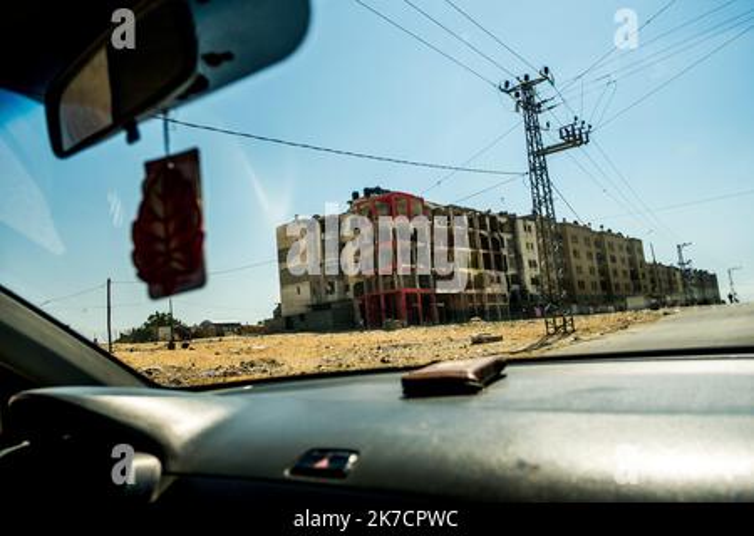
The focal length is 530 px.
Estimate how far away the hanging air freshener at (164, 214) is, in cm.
92.0
